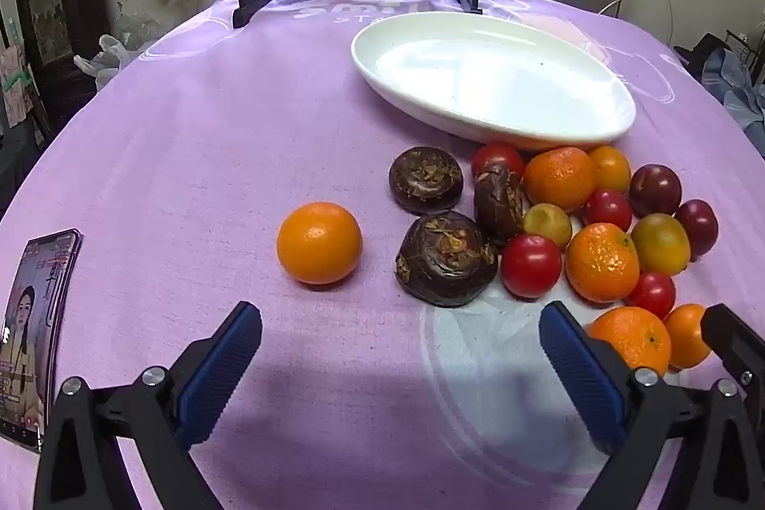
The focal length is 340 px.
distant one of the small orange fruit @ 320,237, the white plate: the white plate
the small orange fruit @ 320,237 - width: 3.8 centimetres
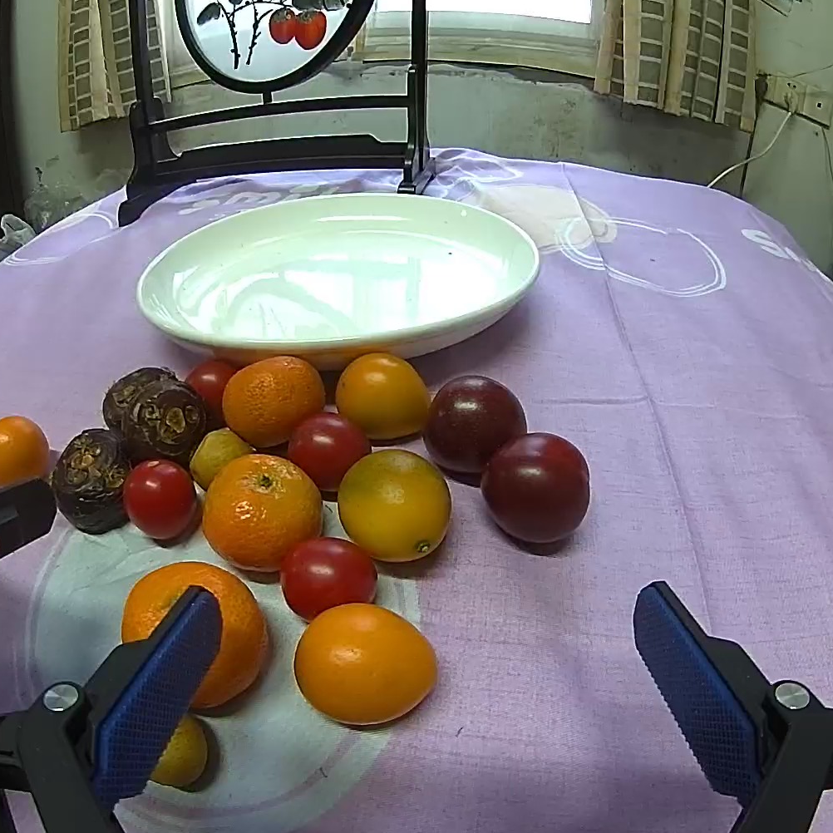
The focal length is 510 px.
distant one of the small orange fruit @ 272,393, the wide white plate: the wide white plate
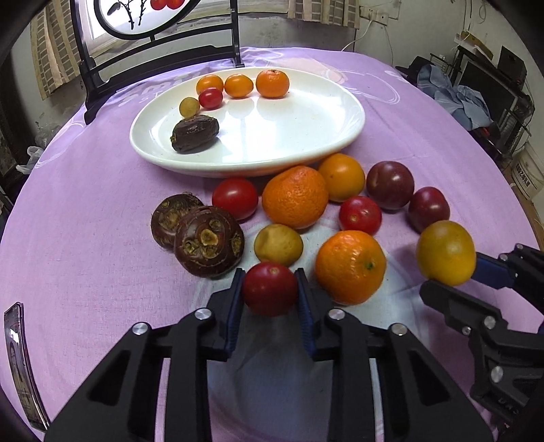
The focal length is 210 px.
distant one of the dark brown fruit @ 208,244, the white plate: the white plate
